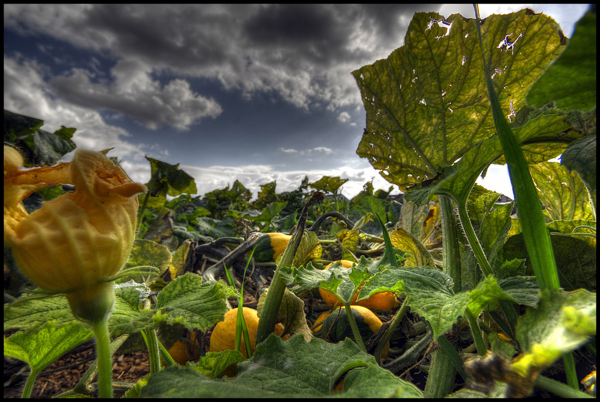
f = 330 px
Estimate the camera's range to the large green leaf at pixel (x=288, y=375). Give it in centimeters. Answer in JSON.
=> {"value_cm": 24.4}
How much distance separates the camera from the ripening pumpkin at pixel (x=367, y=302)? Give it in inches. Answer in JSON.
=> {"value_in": 17.5}
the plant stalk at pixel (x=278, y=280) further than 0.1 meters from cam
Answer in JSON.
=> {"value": true}
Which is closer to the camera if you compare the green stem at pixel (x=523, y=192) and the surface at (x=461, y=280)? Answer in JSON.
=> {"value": "green stem at pixel (x=523, y=192)"}
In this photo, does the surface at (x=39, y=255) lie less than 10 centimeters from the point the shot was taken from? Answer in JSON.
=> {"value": false}
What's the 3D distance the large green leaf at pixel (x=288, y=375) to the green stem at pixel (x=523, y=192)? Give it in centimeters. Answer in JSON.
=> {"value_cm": 20.8}
